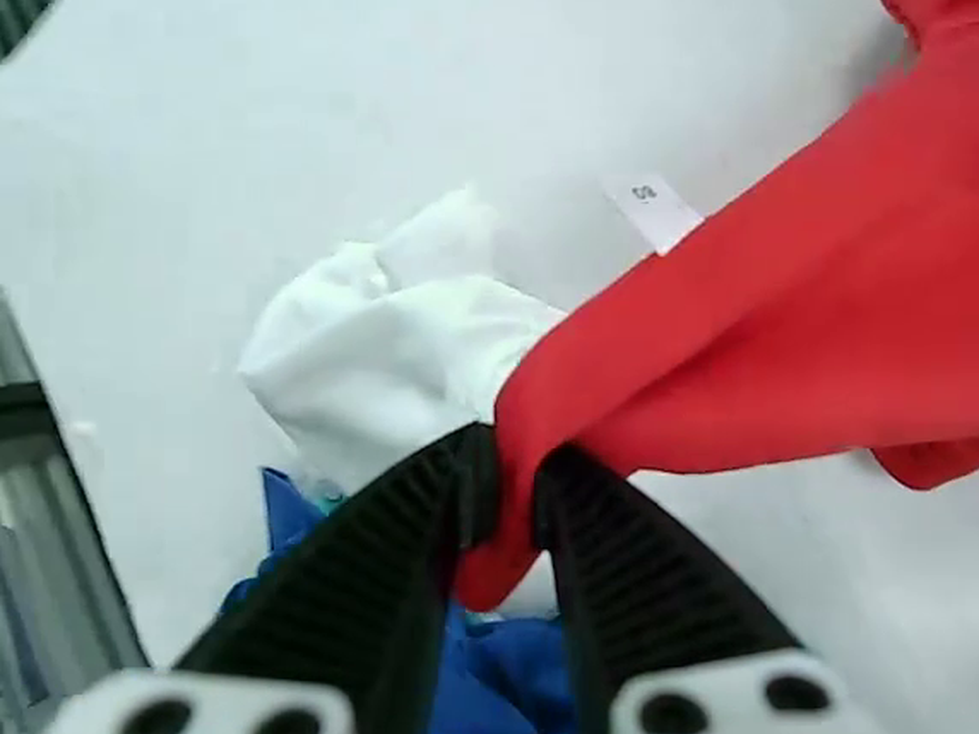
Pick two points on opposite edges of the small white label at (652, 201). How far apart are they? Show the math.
Physical span ≈ 2.0 cm
Endpoints: (631, 220), (670, 186)
Apparent span = sqrt((670 - 631)^2 + (220 - 186)^2) = 52 px
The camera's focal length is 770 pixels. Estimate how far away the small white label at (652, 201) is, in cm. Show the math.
Distance = focal length * physical span / apparent span = 770 * 2.0 / 52 = 29.6 cm
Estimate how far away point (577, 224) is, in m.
0.317
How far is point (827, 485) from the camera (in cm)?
28.7
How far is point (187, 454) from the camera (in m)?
0.428
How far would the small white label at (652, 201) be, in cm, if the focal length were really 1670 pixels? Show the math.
Distance = focal length * physical span / apparent span = 1670 * 2.0 / 52 = 64.2 cm
